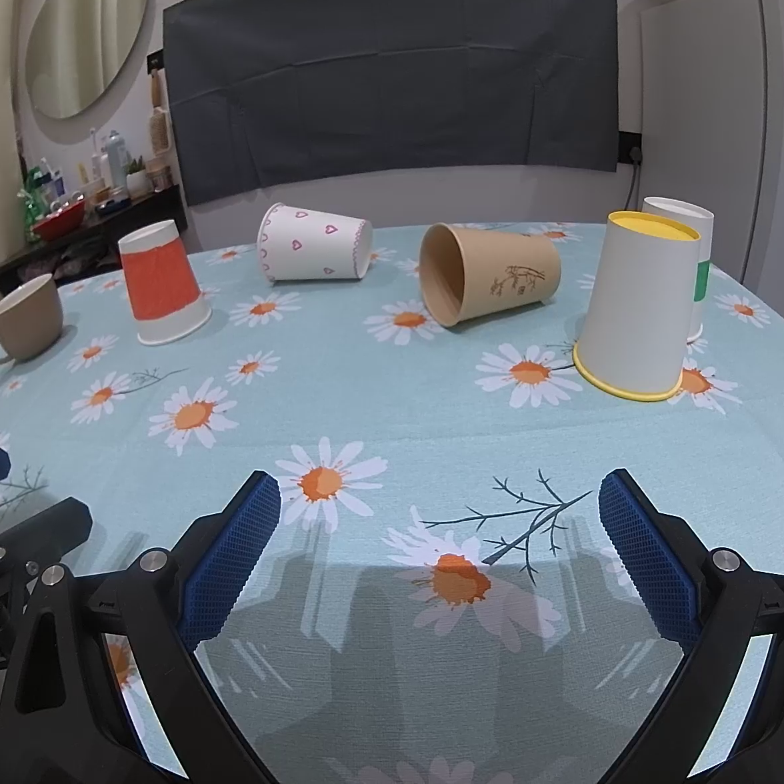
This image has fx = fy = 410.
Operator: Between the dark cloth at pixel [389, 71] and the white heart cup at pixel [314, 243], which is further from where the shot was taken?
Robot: The more distant is the dark cloth.
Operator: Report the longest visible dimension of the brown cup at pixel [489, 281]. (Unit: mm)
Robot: Roughly 104 mm.
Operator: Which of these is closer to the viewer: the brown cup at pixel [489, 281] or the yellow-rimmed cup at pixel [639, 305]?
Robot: Pretty sure it's the yellow-rimmed cup.
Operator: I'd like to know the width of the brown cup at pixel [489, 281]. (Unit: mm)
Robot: I'd say 58 mm.
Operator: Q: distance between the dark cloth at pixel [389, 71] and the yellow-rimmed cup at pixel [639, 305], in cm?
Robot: 88.9 cm
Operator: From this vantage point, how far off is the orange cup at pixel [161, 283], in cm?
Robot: About 27.0 cm from the camera.
